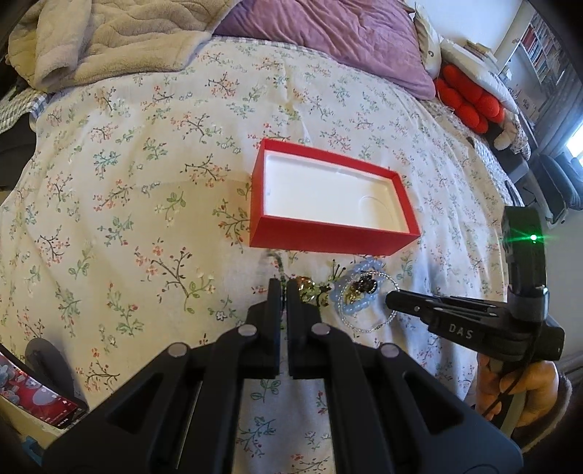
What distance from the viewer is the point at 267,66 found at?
1.127 ft

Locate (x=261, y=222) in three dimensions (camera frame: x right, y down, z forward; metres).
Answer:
(-0.017, -0.006, 0.176)

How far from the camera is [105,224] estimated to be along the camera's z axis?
0.18m

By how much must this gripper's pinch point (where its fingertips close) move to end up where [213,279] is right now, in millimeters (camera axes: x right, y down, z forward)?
(-61, 9, 58)

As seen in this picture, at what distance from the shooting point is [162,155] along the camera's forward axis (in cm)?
23.5

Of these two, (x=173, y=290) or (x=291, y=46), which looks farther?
(x=291, y=46)

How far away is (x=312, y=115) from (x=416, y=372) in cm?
38.1

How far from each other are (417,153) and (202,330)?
1.618ft

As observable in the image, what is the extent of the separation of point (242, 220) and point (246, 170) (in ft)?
0.22

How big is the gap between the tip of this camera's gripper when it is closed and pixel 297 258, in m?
0.10

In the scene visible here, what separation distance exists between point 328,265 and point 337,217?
0.05 metres

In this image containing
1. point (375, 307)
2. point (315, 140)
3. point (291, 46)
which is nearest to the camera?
point (375, 307)

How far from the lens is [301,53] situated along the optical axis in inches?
16.00

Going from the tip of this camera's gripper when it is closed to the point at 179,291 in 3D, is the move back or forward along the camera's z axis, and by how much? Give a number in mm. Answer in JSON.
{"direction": "forward", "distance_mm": 45}

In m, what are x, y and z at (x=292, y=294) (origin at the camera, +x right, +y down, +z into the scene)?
(0.005, 0.032, 0.109)

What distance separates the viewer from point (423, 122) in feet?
1.50

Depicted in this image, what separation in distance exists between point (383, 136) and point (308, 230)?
32.2 cm

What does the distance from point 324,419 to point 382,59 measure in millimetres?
867

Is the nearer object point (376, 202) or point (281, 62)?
point (376, 202)

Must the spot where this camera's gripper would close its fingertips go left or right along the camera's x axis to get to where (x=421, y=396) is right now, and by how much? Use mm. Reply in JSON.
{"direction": "right", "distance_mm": 45}

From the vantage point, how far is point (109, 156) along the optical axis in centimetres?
22.7

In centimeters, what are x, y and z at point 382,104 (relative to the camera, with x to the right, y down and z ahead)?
(22.8, -28.5, 41.6)

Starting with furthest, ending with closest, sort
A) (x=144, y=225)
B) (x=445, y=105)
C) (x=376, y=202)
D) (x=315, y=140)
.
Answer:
(x=445, y=105) > (x=315, y=140) > (x=376, y=202) > (x=144, y=225)

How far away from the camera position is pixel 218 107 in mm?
295

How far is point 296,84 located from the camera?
0.34 m

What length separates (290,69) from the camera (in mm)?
348
